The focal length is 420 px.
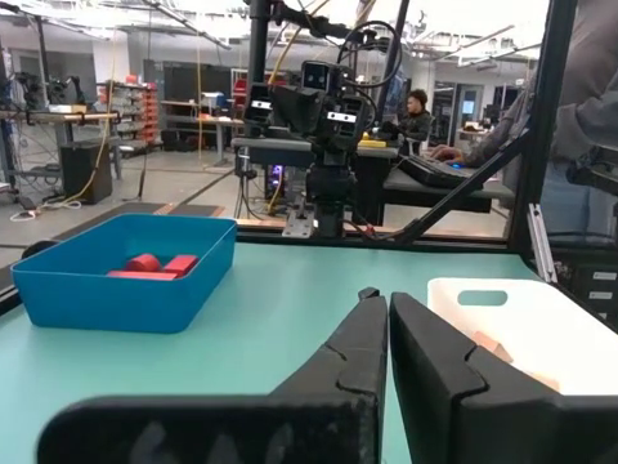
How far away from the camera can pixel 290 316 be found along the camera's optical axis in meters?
0.564

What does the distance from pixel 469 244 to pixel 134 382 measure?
66.9cm

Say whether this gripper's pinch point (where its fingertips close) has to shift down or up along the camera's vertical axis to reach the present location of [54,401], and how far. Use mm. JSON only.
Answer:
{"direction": "down", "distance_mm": 134}

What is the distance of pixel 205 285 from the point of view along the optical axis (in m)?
0.579

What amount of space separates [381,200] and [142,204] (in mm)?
2454

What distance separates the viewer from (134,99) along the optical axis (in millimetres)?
4694

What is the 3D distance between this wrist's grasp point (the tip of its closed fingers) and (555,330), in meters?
0.402

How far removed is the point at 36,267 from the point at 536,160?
2.610 ft

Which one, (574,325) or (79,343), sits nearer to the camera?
(574,325)

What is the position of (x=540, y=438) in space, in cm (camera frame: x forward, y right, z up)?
(3.5, 2.1, -1.9)

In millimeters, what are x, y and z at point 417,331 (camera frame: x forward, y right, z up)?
(78, 21, -19)

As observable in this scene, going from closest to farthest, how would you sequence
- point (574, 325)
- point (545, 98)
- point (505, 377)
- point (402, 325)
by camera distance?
1. point (505, 377)
2. point (402, 325)
3. point (574, 325)
4. point (545, 98)

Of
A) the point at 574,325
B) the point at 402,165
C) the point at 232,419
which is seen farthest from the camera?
the point at 402,165

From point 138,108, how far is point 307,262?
4571 mm

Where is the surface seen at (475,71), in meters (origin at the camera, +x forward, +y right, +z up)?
(4.126, 1.716, 1.649)

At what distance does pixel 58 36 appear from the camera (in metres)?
4.556

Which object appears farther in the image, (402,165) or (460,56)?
(460,56)

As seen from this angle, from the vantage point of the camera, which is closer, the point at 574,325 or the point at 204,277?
the point at 574,325

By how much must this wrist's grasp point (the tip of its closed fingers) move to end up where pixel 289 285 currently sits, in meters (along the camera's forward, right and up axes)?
(0.548, -0.050, -0.063)

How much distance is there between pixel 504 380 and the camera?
5.9cm

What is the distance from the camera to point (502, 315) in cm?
46.7

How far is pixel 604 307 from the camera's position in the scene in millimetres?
821

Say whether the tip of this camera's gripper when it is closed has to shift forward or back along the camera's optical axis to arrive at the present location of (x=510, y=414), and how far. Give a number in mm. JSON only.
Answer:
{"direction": "back", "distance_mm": 66}

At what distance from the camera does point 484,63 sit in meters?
4.088

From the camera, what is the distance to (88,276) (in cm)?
48.1

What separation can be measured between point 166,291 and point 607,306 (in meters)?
0.864

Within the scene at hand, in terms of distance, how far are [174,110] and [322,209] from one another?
4.463 meters
